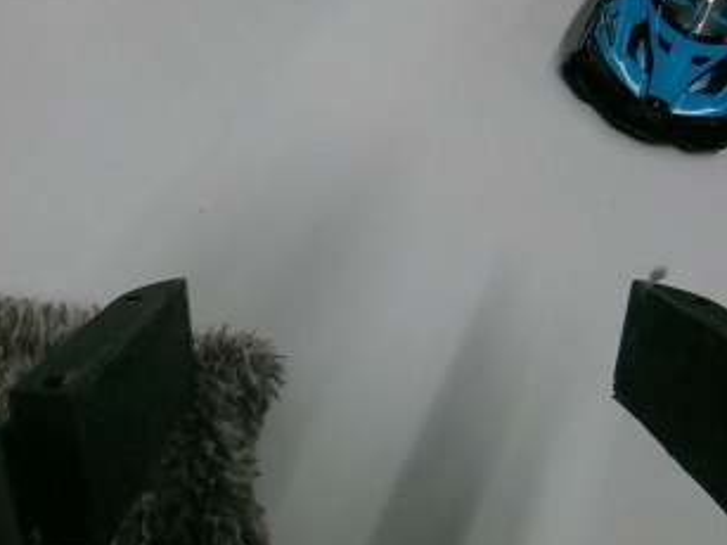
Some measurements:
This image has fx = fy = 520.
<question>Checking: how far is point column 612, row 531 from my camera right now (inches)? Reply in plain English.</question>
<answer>From the viewpoint of this photo, point column 612, row 531 is 5.2in away.</answer>
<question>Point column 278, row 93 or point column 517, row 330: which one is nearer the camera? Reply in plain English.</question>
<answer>Measured from the camera, the closer of point column 278, row 93 and point column 517, row 330 is point column 517, row 330.</answer>
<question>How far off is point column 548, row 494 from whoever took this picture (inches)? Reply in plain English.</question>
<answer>From the viewpoint of this photo, point column 548, row 494 is 5.3in away.</answer>
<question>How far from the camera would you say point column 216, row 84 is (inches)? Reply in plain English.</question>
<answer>From where the picture was taken, point column 216, row 84 is about 6.9in away.</answer>
